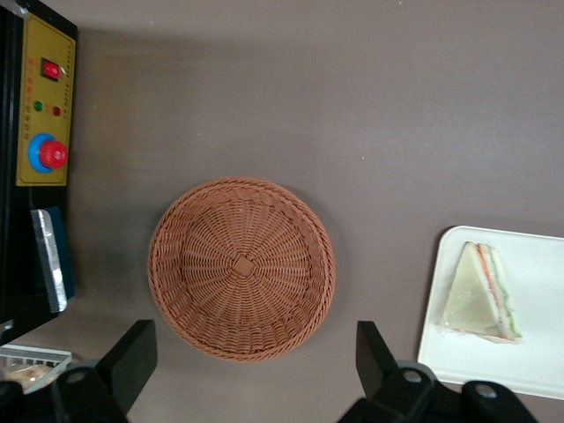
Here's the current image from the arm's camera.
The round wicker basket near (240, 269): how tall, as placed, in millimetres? approx. 60 mm
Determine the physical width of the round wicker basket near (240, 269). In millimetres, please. approx. 291 mm
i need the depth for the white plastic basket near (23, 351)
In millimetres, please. approx. 625 mm
